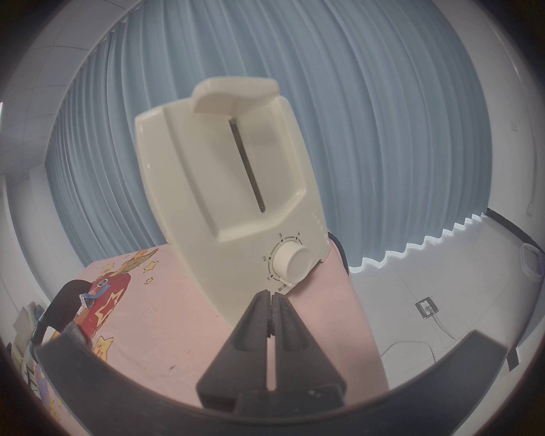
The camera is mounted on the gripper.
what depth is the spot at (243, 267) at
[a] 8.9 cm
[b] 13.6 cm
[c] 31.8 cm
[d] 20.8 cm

[a]

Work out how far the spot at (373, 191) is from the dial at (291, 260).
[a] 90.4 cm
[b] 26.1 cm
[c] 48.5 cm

[a]

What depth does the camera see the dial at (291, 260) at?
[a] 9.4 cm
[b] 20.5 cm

[a]

